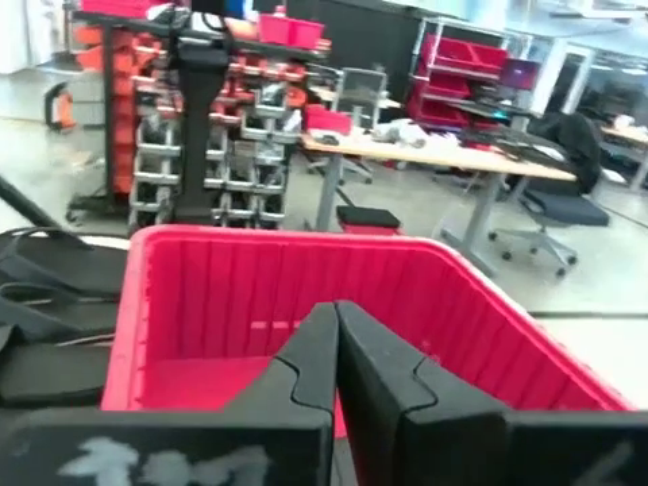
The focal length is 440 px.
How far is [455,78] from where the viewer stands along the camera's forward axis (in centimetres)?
456.3

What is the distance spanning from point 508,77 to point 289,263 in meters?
4.744

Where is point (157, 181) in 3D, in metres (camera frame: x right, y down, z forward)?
(-0.839, -0.308, 2.122)

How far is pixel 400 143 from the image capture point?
2576 mm

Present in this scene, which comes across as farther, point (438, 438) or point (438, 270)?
point (438, 270)

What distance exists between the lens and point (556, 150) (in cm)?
299.0

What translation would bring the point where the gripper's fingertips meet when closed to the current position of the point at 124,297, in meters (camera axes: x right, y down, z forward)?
(-0.188, 0.032, 0.282)

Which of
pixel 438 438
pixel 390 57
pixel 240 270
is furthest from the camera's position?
pixel 390 57

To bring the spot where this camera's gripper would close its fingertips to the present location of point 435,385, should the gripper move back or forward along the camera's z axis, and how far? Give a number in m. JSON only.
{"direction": "back", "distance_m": 0.045}

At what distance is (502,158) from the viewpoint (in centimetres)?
282.2

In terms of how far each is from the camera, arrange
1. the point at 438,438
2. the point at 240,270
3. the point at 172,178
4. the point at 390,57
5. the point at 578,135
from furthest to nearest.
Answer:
the point at 390,57
the point at 578,135
the point at 172,178
the point at 240,270
the point at 438,438

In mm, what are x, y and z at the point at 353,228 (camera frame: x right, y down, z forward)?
(162, -82, 2556)

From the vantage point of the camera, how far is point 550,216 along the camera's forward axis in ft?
10.304

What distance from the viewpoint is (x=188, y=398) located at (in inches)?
21.31

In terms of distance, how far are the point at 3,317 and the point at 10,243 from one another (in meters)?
0.129

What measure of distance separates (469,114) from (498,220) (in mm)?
1151

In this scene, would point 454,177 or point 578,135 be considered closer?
point 578,135

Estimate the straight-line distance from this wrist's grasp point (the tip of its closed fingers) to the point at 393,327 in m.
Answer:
0.583

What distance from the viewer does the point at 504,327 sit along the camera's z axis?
0.506m

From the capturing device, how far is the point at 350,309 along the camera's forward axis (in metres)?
0.099

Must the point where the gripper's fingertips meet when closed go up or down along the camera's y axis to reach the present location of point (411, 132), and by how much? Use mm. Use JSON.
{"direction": "up", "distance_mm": 665}

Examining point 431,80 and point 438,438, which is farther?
point 431,80

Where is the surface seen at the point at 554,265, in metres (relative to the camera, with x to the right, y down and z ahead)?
(1.705, 0.167, 3.366)

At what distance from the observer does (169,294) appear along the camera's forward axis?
550 mm

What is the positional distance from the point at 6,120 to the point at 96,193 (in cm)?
204.6

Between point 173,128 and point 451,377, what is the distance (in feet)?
7.265

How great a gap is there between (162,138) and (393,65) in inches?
120.97
